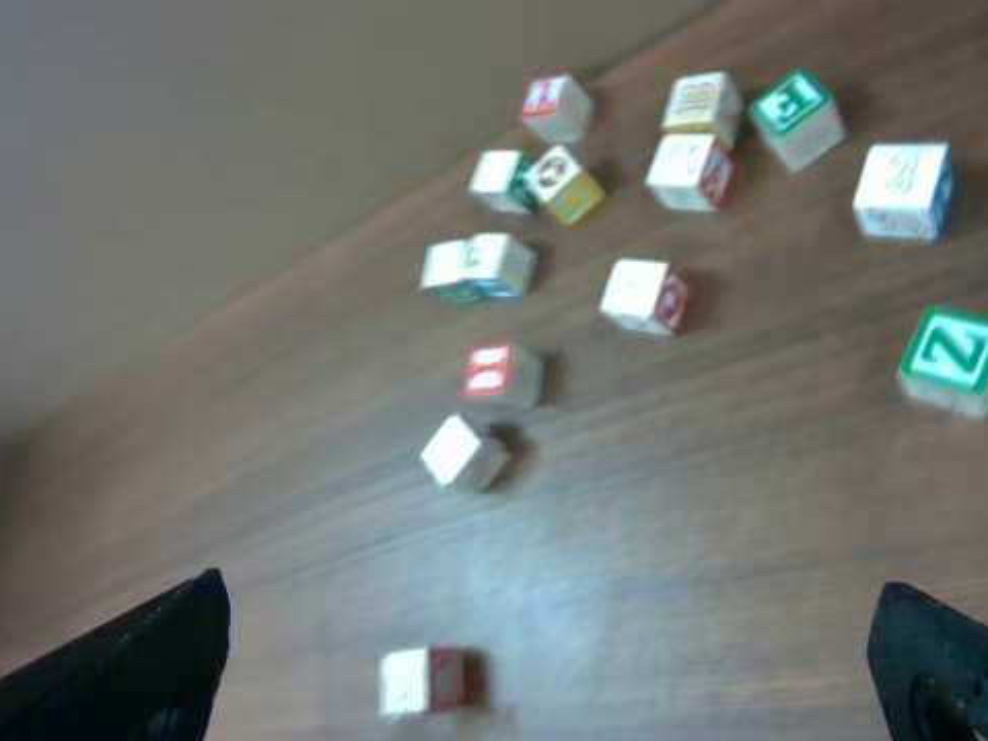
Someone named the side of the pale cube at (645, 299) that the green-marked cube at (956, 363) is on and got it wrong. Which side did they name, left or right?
left

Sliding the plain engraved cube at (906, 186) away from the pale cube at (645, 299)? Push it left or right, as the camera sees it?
right

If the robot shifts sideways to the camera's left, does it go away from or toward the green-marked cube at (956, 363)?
away from

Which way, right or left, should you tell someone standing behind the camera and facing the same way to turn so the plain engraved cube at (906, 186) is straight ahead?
right

